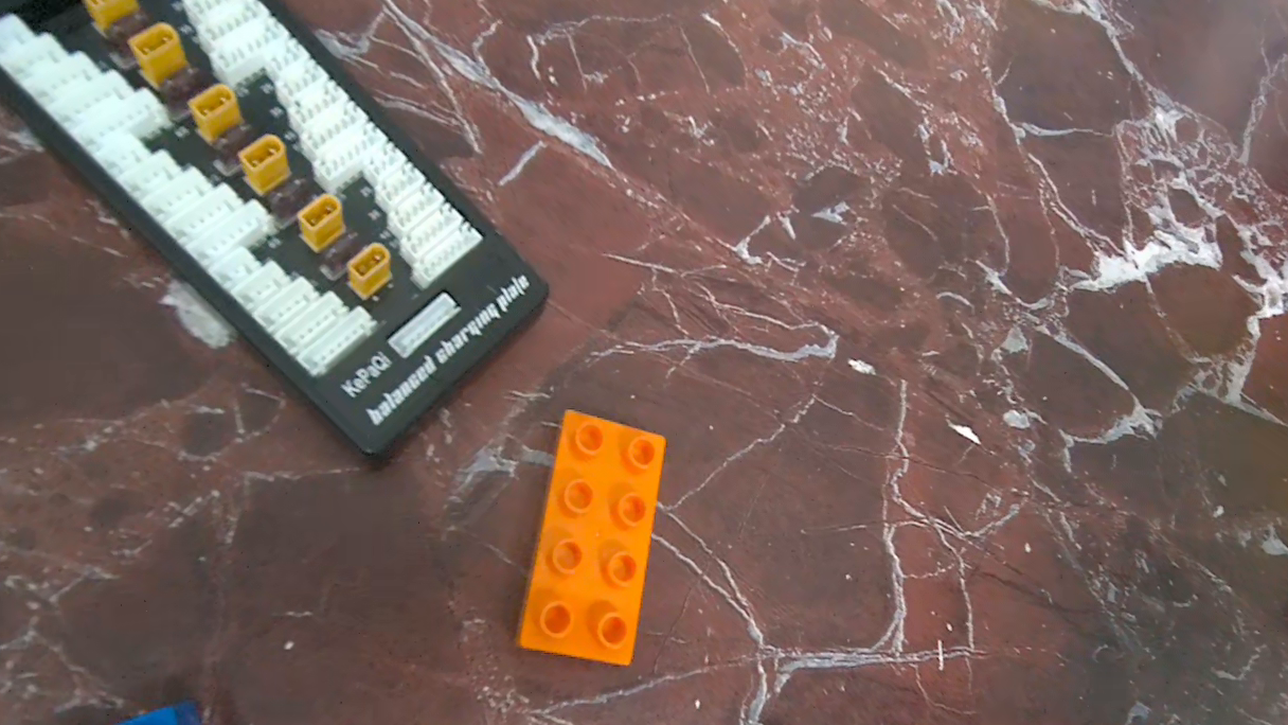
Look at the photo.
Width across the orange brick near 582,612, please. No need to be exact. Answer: The width of the orange brick near 582,612 is 3 centimetres.
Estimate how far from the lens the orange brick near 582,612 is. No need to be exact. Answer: The orange brick near 582,612 appears at a camera distance of 20 centimetres.
